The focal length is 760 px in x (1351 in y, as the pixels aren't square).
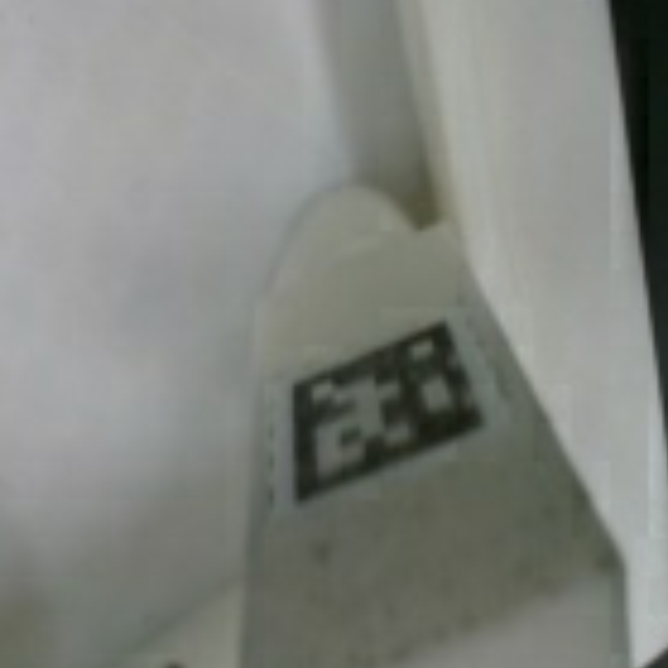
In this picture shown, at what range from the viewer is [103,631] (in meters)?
0.148

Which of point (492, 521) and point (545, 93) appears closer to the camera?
point (492, 521)

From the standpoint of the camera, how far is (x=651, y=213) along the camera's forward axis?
14.7 centimetres

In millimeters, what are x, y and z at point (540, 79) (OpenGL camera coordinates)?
(31, 21, -113)

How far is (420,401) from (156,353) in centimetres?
7.2

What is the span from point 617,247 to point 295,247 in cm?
5.4

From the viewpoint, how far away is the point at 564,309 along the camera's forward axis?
0.391 ft

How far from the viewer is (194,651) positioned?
0.140 meters

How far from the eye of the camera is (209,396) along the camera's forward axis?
142mm

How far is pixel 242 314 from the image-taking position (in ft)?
0.459

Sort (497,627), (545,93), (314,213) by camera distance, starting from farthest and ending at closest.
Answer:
(314,213), (545,93), (497,627)

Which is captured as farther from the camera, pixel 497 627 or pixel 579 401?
pixel 579 401

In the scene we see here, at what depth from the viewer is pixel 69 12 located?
129 mm

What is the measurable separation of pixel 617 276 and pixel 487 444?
0.058 m

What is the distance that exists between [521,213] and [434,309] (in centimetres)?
3.0

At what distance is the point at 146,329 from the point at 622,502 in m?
0.085

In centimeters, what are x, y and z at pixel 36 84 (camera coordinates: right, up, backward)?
(-5.1, 2.4, -13.1)

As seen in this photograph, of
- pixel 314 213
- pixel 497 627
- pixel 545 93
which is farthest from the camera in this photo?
pixel 314 213

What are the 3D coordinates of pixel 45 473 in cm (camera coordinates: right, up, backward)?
(-5.3, -1.5, -14.2)

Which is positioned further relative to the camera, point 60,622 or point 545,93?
point 60,622

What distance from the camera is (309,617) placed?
6.6 cm

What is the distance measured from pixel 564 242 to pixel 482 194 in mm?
14

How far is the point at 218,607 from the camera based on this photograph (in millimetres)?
145
